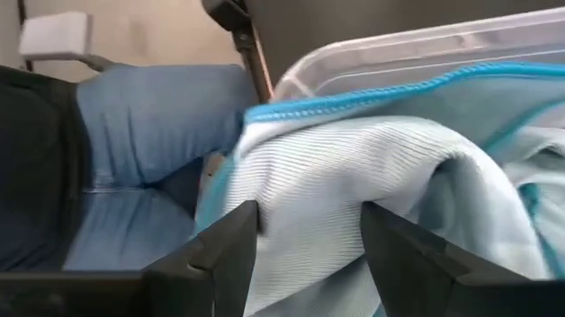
the point at column 337, row 81 distance from lens: 12.0 cm
depth reading for the point at column 396, row 245: 7.9 cm
range the point at column 50, row 229 to the point at column 396, row 245: 64.2 cm
estimated 3D distance, the point at column 155, row 23 to the point at column 225, row 145: 116.4 cm
real distance the point at column 337, row 81 to the point at column 220, row 279: 9.0 cm
the point at column 300, row 179 camera depth: 9.9 cm
